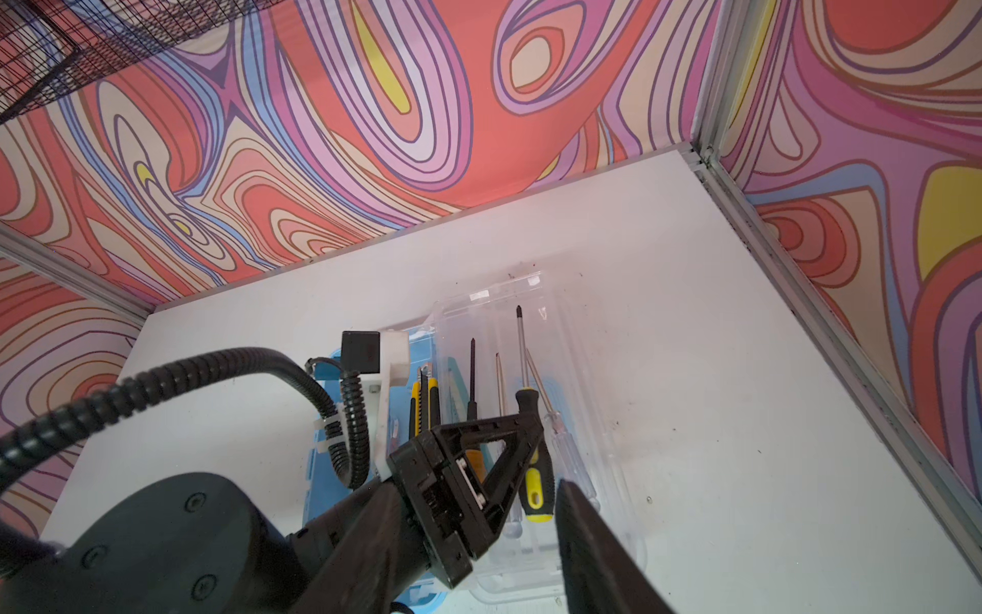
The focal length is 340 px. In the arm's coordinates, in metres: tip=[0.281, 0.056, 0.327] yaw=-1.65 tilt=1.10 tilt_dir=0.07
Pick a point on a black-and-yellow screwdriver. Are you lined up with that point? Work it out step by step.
Black-and-yellow screwdriver: pixel (537, 493)
Spot straight below the gripper: (561, 546)
Offset right in the image ≈ -0.001 m
Offset up in the image ≈ 0.024 m
Image right, in the arm's axes = (cos(yaw), sin(yaw)) = (cos(-1.65), sin(-1.65)) = (-0.079, -0.997)
Image up, in the arm's axes = (-sin(yaw), cos(yaw)) = (0.997, -0.079)
Move = offset right × image right + offset up × image up = -0.001 × (-0.079, -0.997) + 0.024 × (0.997, -0.079) = (0.024, -0.001) m
Goal = tip + move = (0.281, 0.056) + (0.024, -0.001) = (0.305, 0.055) m
Length of the move = √(0.024² + (-0.001)²) = 0.024 m
Lined up (within 0.02 m)? 0.024 ≥ 0.02, so no
